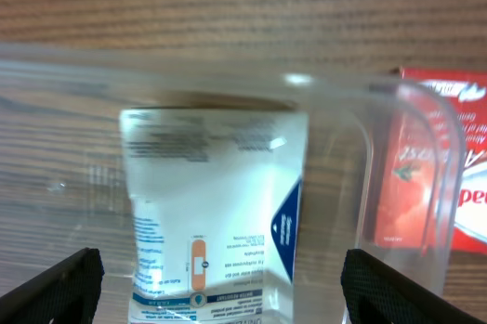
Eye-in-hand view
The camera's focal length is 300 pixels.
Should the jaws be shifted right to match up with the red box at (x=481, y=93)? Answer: yes
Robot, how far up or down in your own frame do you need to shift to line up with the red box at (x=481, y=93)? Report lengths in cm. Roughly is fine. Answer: 4cm up in the tool frame.
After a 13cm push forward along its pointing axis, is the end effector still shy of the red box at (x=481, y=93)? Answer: no
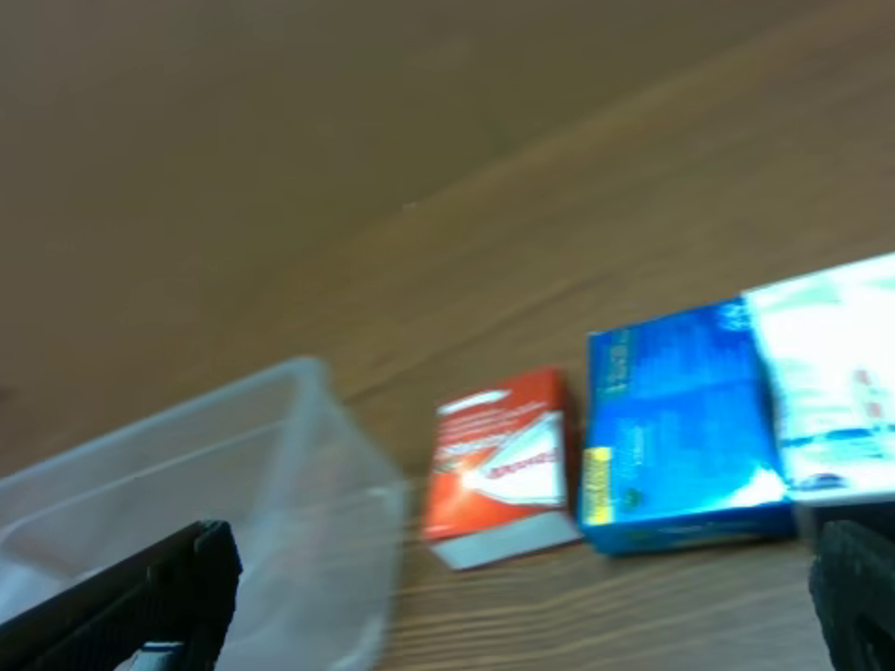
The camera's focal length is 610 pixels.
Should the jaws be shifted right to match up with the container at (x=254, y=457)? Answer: no
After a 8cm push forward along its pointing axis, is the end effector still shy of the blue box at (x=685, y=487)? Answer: yes
